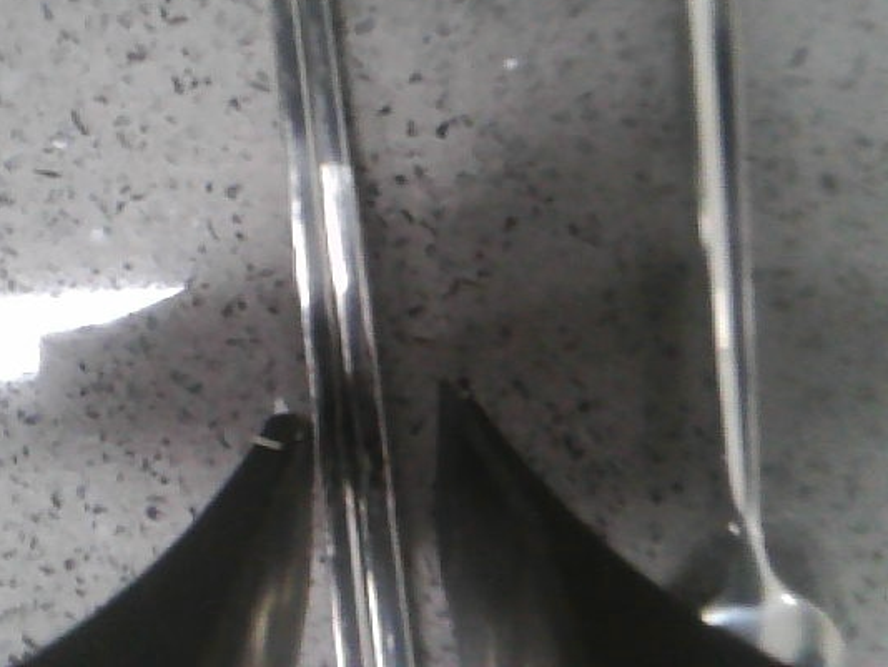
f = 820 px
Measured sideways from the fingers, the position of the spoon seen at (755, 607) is 6.3 cm right.
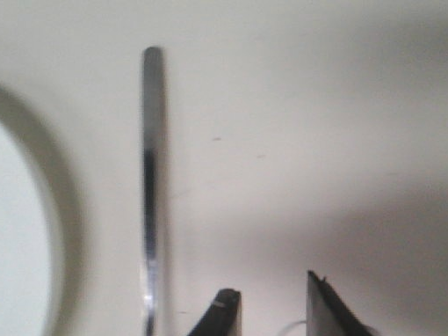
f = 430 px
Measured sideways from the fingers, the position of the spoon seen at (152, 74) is 5.6 cm left.
